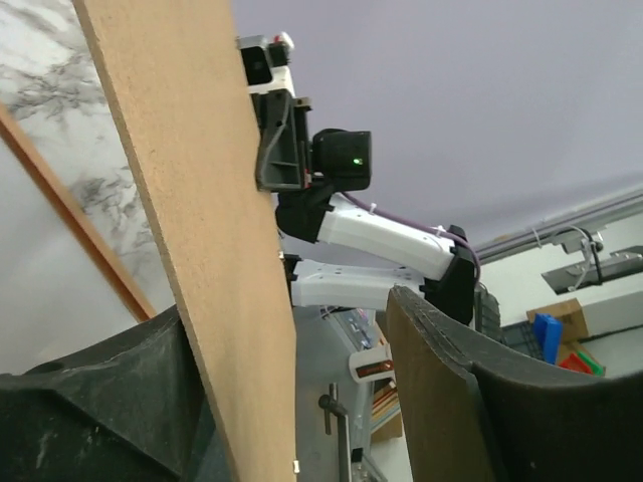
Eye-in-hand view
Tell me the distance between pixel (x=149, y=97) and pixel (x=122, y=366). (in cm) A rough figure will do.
Around 6 cm, point to point.
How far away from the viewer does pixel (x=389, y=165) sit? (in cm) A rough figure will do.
That's 81 cm.
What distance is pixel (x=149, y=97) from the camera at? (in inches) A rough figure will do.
Approximately 4 in.
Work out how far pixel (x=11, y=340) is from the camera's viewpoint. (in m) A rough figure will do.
Close to 0.37 m.
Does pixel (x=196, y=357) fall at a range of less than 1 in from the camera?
Nope
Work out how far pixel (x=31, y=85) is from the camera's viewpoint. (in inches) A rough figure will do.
About 19 in.
